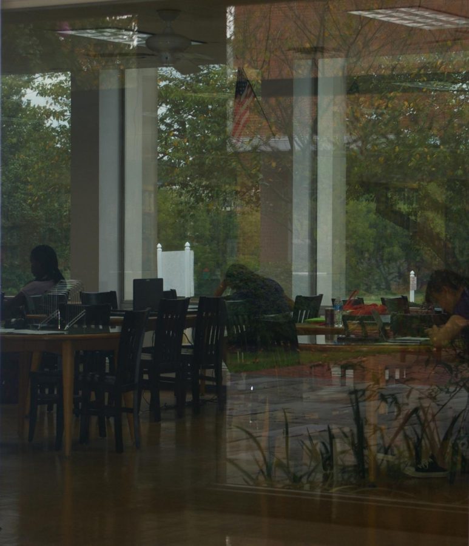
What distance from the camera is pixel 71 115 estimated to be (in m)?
11.8

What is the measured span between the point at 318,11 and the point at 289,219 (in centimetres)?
171

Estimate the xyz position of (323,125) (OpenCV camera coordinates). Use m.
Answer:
(0.72, -1.20, 14.62)

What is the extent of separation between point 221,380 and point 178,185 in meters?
3.90

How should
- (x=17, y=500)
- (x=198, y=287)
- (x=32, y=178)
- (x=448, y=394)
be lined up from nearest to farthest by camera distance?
(x=17, y=500)
(x=448, y=394)
(x=32, y=178)
(x=198, y=287)

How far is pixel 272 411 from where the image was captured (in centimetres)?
974

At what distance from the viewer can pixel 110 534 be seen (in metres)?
5.67

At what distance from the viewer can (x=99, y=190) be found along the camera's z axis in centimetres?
1161

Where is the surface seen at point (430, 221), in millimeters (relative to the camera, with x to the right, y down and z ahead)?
(1598, -423, 14575)

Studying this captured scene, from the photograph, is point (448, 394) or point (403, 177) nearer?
point (448, 394)

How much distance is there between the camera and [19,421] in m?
8.60

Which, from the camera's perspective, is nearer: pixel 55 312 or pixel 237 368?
pixel 55 312

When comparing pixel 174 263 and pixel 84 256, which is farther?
pixel 174 263

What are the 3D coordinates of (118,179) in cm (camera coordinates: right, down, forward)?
(-77, -62, 1185)

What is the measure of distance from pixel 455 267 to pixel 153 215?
2783mm

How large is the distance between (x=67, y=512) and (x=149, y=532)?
0.50 meters

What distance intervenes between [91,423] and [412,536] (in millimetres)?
3739

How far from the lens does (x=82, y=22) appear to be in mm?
6764

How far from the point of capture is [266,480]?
695 cm

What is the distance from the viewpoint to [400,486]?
21.8ft

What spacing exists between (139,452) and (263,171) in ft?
22.4

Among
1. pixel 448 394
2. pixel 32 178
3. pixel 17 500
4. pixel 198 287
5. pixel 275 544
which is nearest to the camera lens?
pixel 275 544

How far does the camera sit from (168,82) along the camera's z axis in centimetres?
1354
